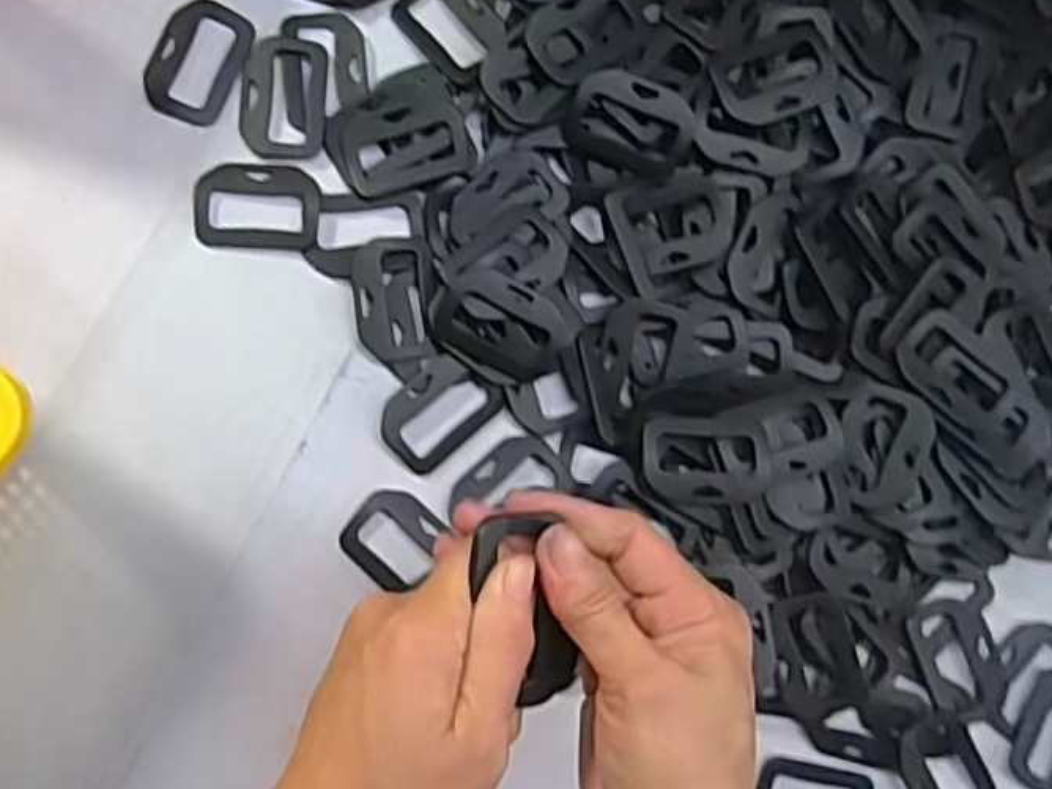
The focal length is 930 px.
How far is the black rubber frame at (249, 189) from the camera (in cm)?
45.9
